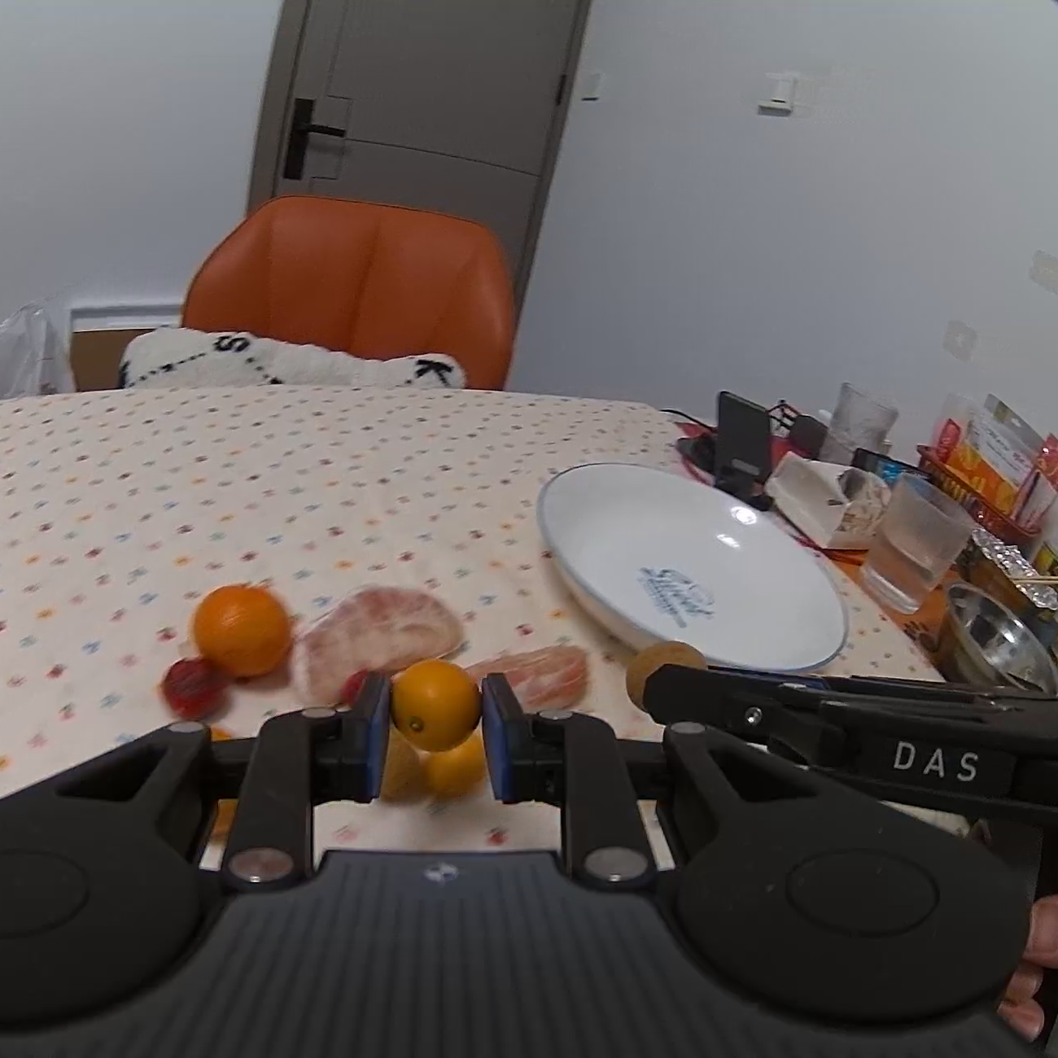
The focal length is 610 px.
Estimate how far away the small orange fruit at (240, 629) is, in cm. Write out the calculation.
Real size ≈ 3.8 cm
Endpoints: (240, 584), (240, 676)
Size in the image = 676 − 584 = 92 px
Distance = focal length × real size ÷ size in the image = 610 × 3.8 ÷ 92 = 25.2 cm
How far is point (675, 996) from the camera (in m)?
0.039
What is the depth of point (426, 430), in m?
0.497
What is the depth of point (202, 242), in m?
1.418
